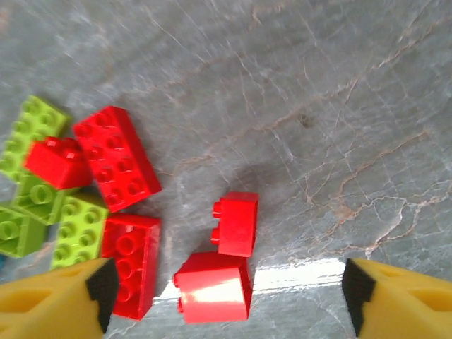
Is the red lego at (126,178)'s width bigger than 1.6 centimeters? Yes.
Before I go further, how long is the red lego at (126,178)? That's around 6.2 centimeters.
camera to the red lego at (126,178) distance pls Roughly 17.8 centimeters from the viewpoint.
